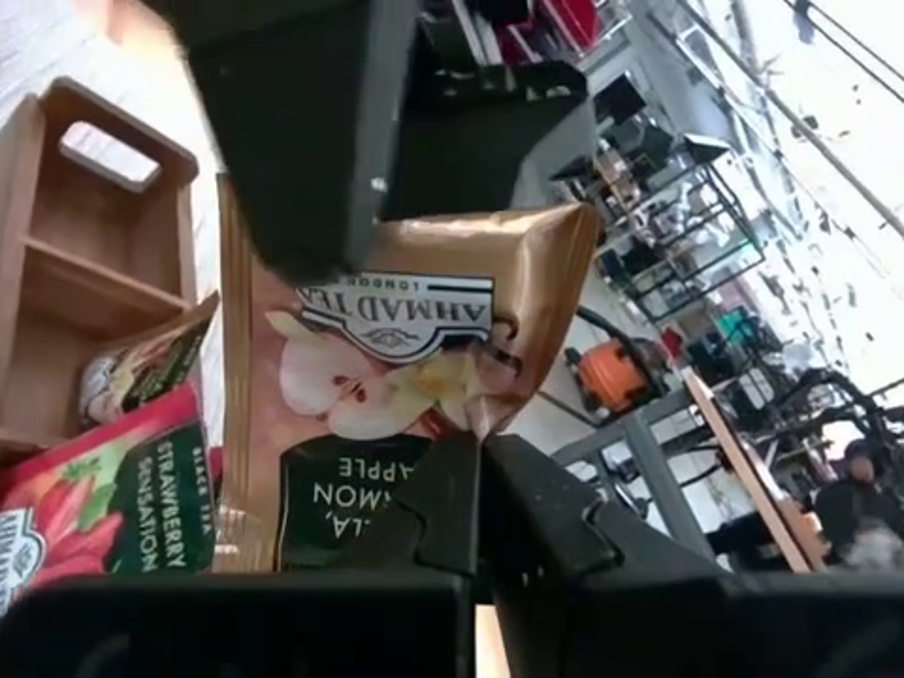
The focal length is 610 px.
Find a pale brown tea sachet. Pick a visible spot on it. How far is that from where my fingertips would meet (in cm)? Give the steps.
Where the fingertips would meet: pixel (478, 445), depth ≈ 10.9 cm
Pale brown tea sachet: pixel (398, 358), depth ≈ 10.5 cm
Ahead = object depth - fingertip depth = 10.5 - 10.9 = -0.4 cm
Right of the fingertips ≈ -1.4 cm
Down from the fingertips ≈ -1.6 cm
Total distance = √(ahead² + right² + down²) = √((-0.4)² + (-1.4)² + (-1.6)²) = 2.2 cm
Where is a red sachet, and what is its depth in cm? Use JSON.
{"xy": [95, 509], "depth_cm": 16.1}
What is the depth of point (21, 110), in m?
0.249
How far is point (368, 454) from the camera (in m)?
0.109
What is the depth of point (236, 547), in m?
0.112
